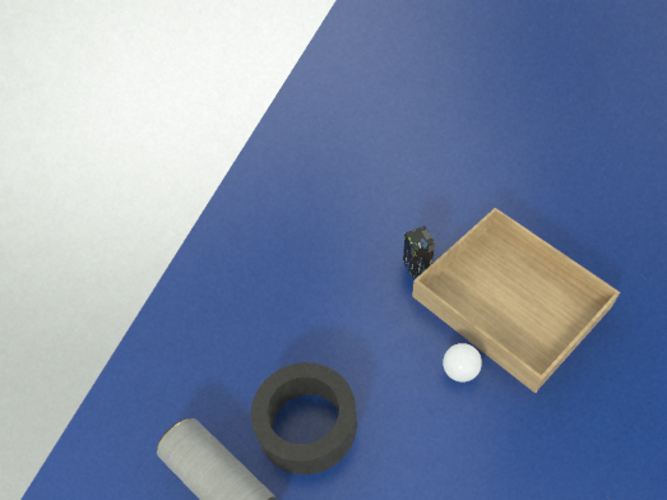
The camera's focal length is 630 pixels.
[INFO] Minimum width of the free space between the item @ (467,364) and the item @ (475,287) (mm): 16
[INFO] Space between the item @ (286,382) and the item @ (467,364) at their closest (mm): 112
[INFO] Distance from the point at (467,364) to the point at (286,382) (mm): 201
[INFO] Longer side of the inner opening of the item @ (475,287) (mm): 184
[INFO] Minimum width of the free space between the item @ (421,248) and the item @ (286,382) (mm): 180
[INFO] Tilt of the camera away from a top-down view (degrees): 37
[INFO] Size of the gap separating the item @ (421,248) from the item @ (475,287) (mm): 9
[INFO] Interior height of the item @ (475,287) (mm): 32
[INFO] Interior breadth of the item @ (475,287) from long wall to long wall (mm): 152
